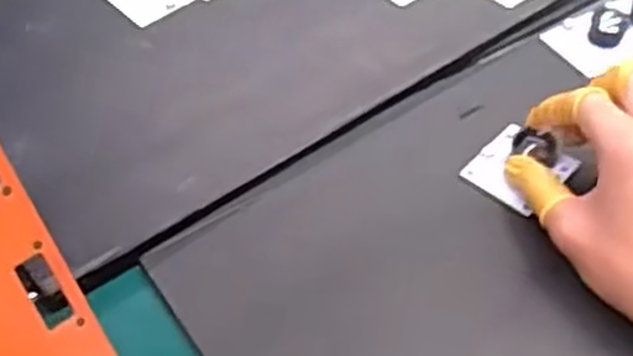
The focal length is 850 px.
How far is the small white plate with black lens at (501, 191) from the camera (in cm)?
45.8
